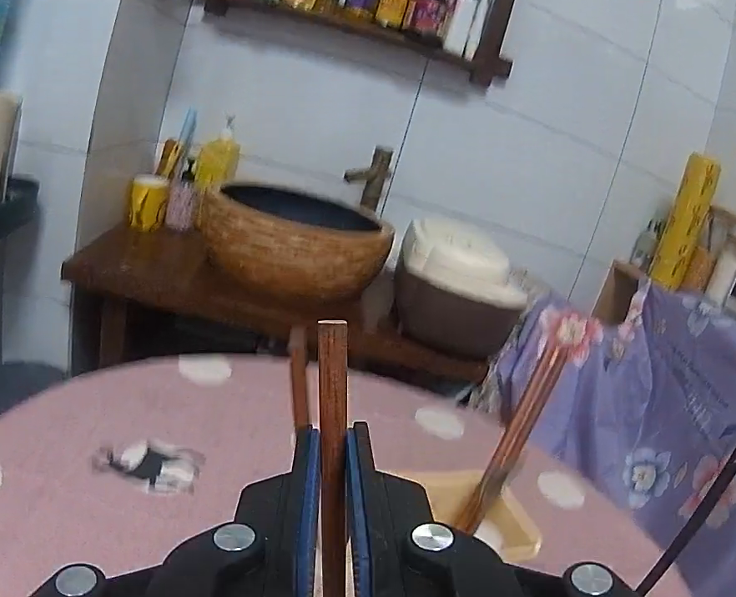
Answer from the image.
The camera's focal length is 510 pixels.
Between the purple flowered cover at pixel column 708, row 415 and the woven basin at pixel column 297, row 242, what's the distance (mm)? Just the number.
884
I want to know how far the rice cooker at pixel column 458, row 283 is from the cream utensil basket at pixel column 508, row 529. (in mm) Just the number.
562
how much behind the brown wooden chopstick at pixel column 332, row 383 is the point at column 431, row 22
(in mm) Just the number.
881
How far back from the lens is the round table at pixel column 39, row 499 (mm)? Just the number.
341
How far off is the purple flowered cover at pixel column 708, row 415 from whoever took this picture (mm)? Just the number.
862
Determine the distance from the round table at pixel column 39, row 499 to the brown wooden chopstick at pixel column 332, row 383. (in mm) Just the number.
377
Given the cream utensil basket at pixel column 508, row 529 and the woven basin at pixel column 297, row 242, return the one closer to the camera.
cream utensil basket
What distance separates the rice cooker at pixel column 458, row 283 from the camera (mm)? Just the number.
827
